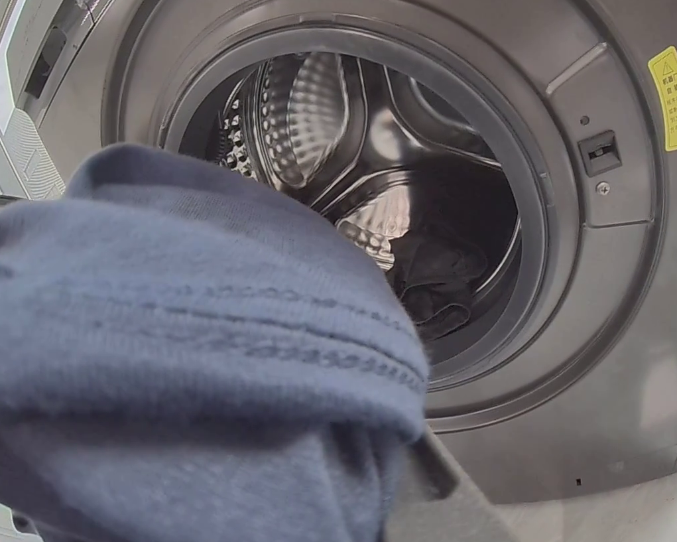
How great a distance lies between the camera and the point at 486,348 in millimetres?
265

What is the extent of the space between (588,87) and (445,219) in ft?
0.934

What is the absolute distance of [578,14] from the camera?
0.113m

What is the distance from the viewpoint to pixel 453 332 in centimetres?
31.8

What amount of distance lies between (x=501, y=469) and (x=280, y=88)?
1.992 ft

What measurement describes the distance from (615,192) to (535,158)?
5.3cm

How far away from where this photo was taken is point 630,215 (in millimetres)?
165

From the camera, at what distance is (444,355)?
0.983ft

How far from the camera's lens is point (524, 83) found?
0.484 feet

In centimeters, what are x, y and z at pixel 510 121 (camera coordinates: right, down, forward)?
(9.4, -7.6, 16.0)

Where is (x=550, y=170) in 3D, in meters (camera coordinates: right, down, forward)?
(0.120, -0.051, 0.169)

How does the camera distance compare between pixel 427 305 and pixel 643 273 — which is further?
pixel 427 305

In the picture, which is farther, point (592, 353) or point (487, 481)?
point (487, 481)

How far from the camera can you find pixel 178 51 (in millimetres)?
197

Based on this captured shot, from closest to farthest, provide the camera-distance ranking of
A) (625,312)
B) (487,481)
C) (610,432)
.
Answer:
1. (625,312)
2. (610,432)
3. (487,481)

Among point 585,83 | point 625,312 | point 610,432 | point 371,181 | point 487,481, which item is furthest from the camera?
point 371,181

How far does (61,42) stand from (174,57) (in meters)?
0.142

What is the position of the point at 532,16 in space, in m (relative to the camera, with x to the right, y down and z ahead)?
(0.098, -0.119, 0.123)

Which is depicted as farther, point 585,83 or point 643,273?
point 643,273

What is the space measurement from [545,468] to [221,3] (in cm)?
53.6

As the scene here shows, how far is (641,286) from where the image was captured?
186 mm

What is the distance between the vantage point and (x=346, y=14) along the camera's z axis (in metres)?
0.152

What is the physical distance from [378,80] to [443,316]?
314 millimetres
